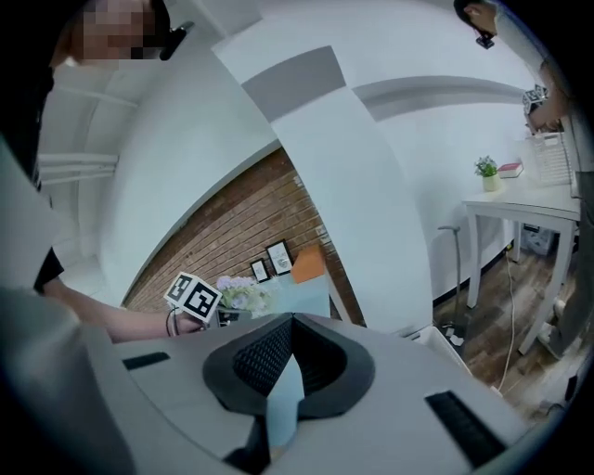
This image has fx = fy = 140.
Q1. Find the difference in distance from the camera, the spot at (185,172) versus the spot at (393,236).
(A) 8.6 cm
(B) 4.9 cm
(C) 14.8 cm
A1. C

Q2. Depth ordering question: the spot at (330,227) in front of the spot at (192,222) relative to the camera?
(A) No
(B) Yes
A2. B

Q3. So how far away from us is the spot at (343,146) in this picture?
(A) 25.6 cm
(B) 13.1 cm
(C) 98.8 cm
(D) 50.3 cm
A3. D

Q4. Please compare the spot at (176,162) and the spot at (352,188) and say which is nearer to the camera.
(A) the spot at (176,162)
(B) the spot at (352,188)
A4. B

